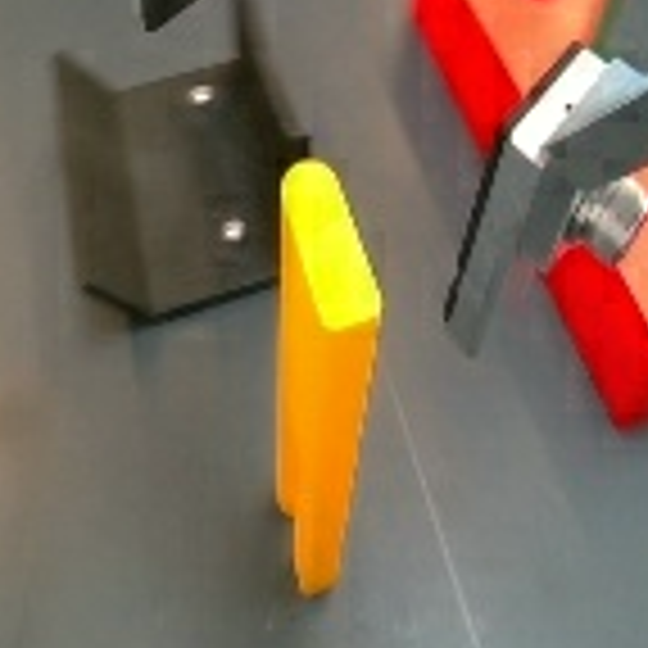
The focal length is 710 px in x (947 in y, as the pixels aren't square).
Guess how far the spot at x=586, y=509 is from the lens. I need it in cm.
31.5 cm.

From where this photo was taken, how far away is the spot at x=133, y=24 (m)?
0.427 m.

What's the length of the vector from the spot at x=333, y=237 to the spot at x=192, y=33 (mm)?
289 mm.

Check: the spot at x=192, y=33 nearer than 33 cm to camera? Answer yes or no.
No.

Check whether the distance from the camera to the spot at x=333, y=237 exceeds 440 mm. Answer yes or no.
No.

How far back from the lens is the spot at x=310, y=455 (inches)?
8.4 in.

